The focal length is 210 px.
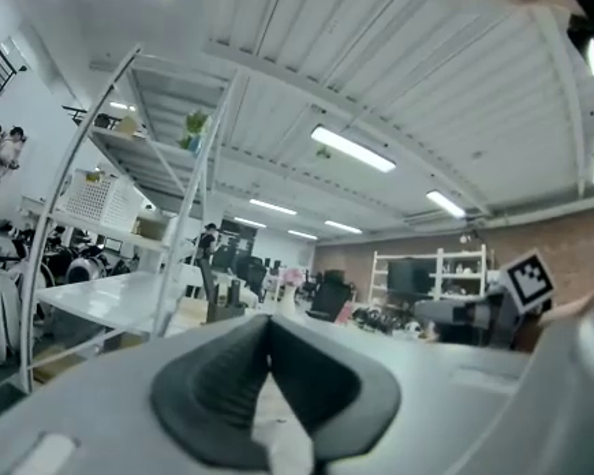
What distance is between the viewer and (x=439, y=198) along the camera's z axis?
3119mm

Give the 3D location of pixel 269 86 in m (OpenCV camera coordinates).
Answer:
(-0.256, -1.673, 1.925)

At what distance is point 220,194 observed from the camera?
5124 millimetres

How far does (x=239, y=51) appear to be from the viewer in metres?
1.449

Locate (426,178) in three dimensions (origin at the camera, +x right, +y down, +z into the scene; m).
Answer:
(2.276, -0.971, 3.283)

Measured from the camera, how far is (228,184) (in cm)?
505.2

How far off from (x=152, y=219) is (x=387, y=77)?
257.2cm

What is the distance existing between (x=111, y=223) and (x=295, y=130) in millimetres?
2592

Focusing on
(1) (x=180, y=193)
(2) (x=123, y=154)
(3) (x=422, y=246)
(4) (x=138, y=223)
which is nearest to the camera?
(2) (x=123, y=154)

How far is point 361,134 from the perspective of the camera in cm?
253.7

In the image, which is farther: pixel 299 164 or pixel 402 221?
pixel 402 221

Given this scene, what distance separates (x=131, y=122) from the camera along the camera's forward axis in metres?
0.668

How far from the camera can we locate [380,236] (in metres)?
5.764

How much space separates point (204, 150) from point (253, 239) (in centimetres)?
508.6

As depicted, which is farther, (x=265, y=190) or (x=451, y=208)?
(x=265, y=190)

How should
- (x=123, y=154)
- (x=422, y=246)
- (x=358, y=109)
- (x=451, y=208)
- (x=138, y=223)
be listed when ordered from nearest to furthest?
(x=123, y=154)
(x=138, y=223)
(x=358, y=109)
(x=451, y=208)
(x=422, y=246)

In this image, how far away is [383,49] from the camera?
1334 mm

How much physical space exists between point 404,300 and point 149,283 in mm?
5180

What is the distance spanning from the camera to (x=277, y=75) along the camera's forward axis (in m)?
1.607

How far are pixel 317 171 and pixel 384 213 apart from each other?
2079 mm

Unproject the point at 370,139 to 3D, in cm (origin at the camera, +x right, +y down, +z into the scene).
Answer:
(104.1, -130.7, 261.5)

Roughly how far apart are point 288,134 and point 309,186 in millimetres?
1398

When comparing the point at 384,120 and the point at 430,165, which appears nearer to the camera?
the point at 384,120
